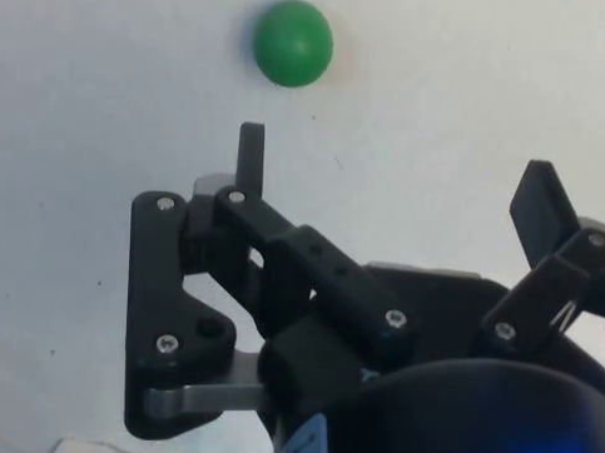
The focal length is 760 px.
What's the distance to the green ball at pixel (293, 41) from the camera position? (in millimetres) ~385 mm
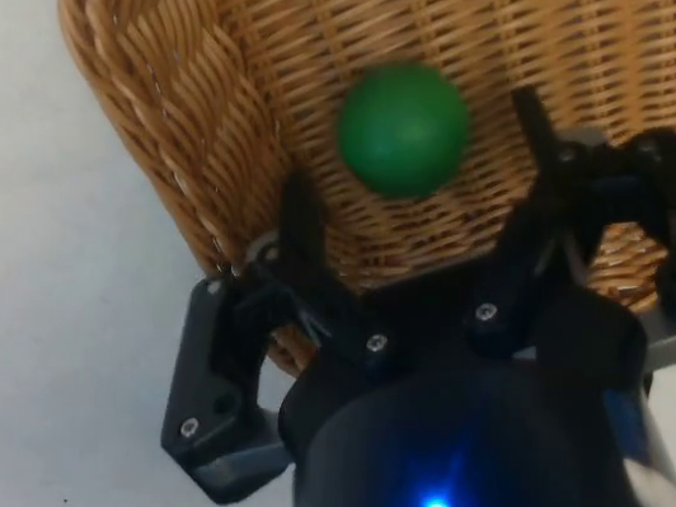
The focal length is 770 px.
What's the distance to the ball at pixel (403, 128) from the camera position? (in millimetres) ~232 mm
